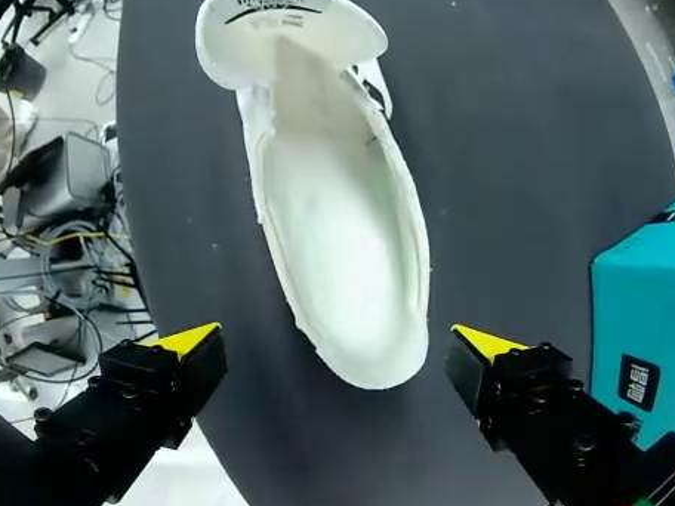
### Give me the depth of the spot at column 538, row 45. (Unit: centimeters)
Estimated at 22.9 cm.

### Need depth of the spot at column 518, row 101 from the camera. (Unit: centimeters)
I'd estimate 23.2 cm.

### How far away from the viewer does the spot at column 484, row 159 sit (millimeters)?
Roughly 234 mm from the viewpoint.

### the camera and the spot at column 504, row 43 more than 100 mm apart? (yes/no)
yes

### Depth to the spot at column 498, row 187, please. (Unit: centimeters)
I'd estimate 23.6 cm.

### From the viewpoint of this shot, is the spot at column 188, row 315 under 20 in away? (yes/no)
yes

